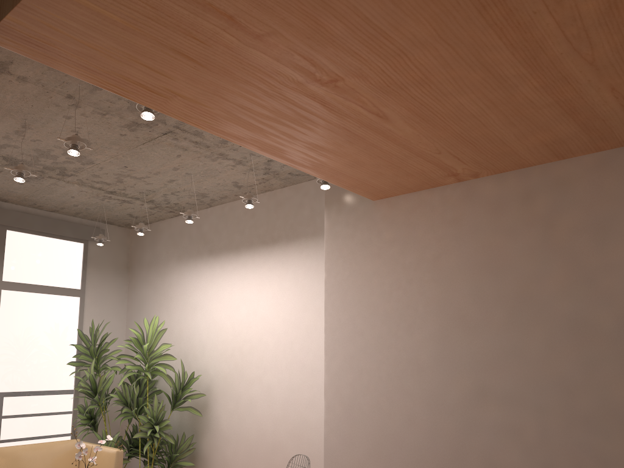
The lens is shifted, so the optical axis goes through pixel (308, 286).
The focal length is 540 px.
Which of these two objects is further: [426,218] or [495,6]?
[426,218]

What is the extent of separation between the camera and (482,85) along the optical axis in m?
2.27

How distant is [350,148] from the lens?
2957 millimetres

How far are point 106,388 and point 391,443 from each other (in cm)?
374

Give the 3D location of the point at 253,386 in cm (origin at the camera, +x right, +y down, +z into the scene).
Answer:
(-56, 103, 552)

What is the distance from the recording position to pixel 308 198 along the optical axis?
5.31 meters

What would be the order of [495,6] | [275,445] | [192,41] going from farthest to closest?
1. [275,445]
2. [192,41]
3. [495,6]

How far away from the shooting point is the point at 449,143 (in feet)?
9.44

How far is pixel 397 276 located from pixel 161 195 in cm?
319

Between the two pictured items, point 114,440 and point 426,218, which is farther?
point 114,440

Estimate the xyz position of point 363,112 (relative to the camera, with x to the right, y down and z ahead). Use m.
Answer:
(0.26, -0.82, 2.53)

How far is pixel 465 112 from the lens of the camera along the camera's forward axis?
2.52m

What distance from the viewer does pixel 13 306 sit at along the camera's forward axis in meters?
6.13

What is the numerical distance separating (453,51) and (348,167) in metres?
1.27

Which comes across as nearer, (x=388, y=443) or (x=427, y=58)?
(x=427, y=58)

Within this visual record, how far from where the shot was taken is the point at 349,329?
12.9ft

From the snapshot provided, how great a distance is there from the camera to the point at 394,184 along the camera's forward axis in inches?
140

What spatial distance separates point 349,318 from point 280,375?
5.25 ft

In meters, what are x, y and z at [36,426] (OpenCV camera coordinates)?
(-3.14, 1.62, 6.21)

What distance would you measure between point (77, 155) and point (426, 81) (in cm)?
230

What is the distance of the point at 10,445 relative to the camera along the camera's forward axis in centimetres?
598

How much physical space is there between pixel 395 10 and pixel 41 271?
5815mm

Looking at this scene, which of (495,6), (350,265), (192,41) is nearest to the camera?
(495,6)
